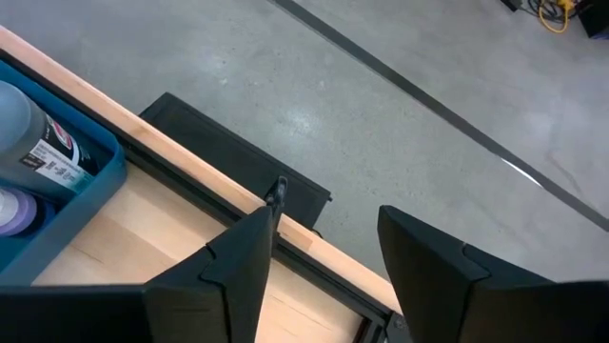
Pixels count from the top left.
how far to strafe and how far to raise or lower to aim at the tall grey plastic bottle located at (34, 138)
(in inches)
left by 6.7 in and up by 0.3 in
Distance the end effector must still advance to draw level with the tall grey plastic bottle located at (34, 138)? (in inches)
3.2 in
